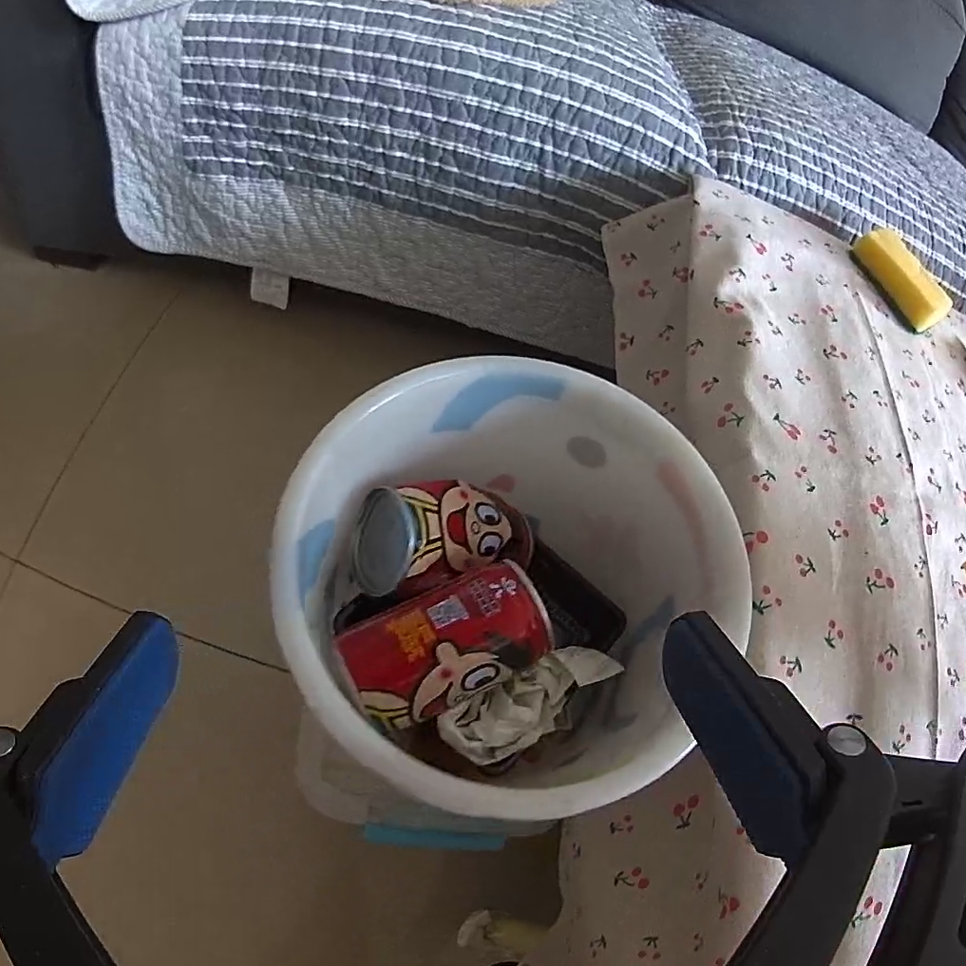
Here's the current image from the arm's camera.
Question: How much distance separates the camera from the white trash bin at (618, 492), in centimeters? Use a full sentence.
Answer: The z-distance from the camera to the white trash bin at (618, 492) is 27.1cm.

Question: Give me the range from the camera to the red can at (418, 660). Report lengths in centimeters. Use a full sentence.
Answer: The estimated depth of the red can at (418, 660) from the camera is 21.6cm.

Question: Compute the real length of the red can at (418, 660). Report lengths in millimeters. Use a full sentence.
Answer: The longest side of the red can at (418, 660) is approximately 81mm.

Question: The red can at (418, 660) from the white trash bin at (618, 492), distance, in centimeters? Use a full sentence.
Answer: As the crow flies, the red can at (418, 660) to the white trash bin at (618, 492) is 12.6cm.

